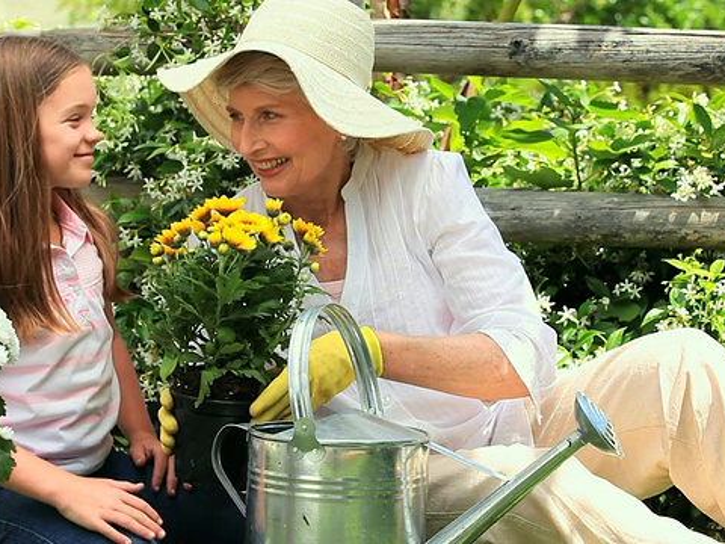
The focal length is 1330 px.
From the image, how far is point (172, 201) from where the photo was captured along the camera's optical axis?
10.5 feet

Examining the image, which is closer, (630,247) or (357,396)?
(357,396)

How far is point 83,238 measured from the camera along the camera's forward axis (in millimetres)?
2322

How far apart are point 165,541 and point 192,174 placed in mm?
1146

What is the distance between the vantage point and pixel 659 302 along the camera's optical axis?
10.8 feet

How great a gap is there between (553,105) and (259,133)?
167 centimetres

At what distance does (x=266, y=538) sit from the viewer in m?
1.82

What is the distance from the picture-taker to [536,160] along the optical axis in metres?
3.55

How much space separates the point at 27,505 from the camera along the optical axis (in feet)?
6.60

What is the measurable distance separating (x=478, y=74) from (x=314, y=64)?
1.11m

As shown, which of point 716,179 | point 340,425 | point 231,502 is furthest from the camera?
point 716,179

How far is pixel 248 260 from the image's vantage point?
2.01m

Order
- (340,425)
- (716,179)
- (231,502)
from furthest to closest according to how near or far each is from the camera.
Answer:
(716,179) → (231,502) → (340,425)

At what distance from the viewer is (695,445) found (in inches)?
88.5

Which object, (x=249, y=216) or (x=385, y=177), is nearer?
(x=249, y=216)

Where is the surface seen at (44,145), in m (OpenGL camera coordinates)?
(-0.53, 0.21, -2.22)

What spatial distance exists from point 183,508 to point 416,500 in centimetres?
49

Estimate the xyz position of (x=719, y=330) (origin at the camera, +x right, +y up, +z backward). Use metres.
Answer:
(0.84, -0.14, -3.11)

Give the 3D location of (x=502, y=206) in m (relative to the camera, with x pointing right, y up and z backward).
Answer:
(0.34, 0.16, -3.28)

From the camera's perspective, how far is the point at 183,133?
324cm

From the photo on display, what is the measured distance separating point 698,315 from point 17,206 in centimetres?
169

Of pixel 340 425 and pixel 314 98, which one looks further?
pixel 314 98

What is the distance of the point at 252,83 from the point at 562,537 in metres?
0.92
